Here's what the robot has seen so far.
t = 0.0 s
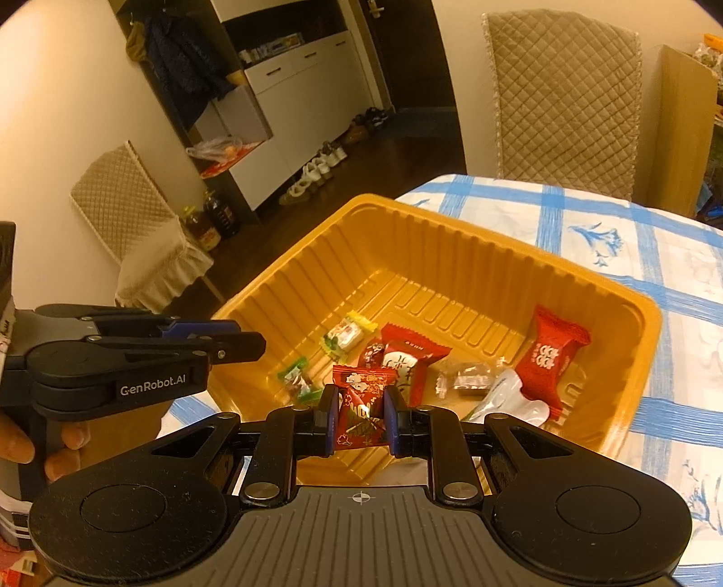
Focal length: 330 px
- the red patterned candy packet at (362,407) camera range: 0.4 feet.
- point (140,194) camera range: 4.5 feet.
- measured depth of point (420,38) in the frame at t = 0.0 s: 6.6 feet.
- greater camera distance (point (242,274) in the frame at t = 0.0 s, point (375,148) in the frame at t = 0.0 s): Point (375,148) in the frame at t = 0.0 s.
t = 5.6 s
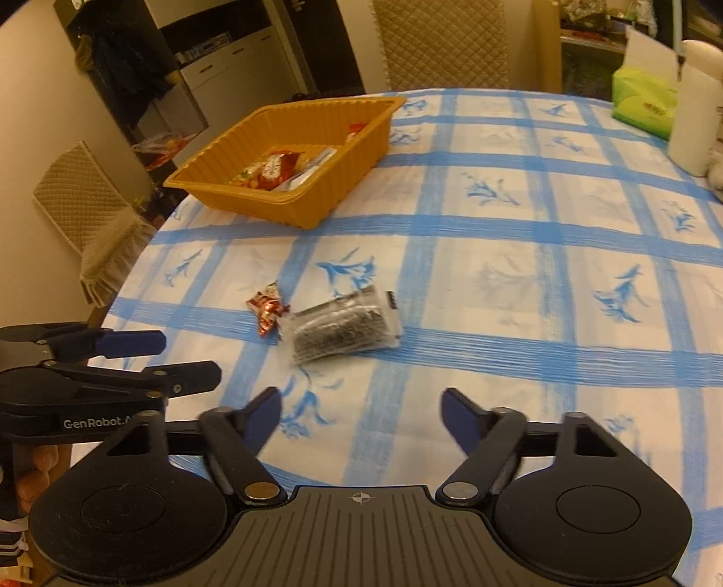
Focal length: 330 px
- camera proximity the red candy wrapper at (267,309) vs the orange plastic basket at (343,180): The red candy wrapper.
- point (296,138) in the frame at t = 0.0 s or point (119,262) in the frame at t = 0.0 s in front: Point (119,262) in the frame at t = 0.0 s.
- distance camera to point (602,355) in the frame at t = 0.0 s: 0.6 feet.
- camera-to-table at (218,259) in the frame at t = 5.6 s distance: 1.1 feet.
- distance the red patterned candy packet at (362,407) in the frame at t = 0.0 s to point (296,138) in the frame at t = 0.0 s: 7.4 feet.
